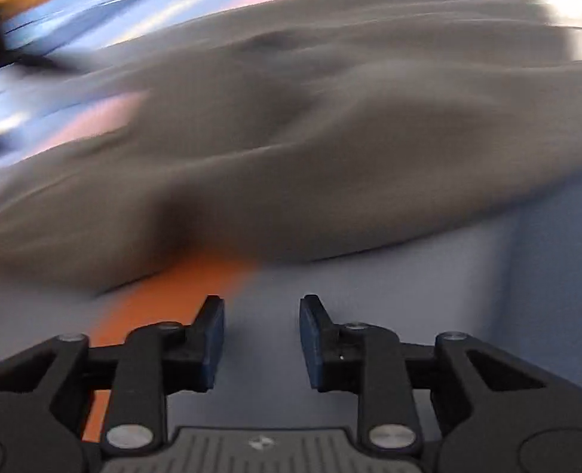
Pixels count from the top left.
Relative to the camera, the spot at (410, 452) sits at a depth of 5.9 centimetres.
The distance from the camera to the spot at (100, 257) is 19.7 centimetres.
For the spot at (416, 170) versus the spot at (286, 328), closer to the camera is the spot at (286, 328).
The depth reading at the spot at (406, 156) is 18.5 centimetres.
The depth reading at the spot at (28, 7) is 123.2 centimetres.
